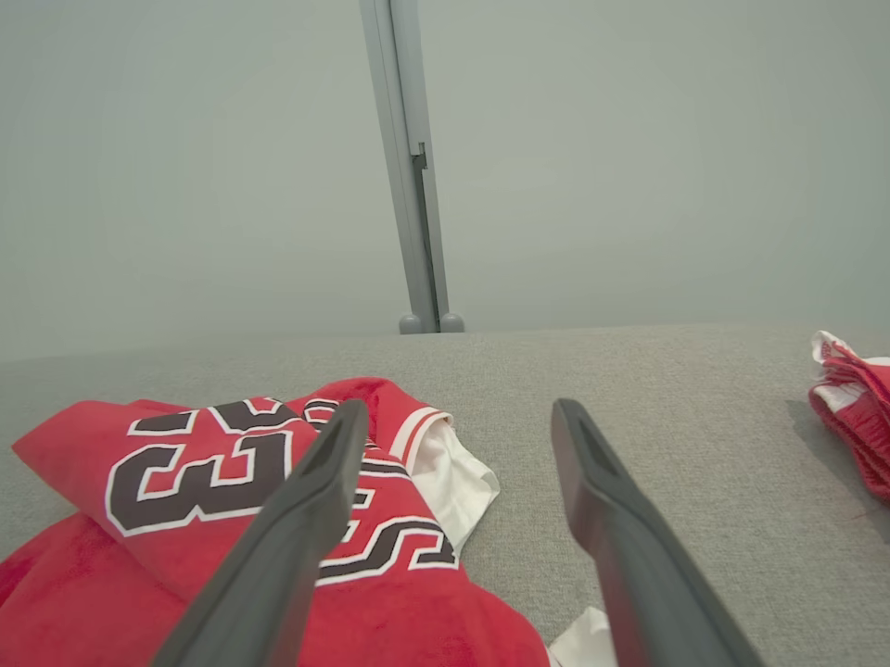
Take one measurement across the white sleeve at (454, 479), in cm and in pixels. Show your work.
True size ≈ 5.3 cm
Edges: (425, 432), (479, 519)
Size in pixels = √((479 − 425)² + (519 − 432)²) = 102 px
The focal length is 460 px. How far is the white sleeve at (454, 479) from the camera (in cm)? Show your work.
Distance = focal length × true size / size in pixels = 460 × 5.3 / 102 = 23.9 cm
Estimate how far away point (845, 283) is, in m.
0.67
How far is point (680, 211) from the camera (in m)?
0.64
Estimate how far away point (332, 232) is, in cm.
72.3
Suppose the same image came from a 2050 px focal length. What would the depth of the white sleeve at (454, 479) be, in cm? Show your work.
Distance = focal length × true size / size in pixels = 2050 × 5.3 / 102 = 106.5 cm
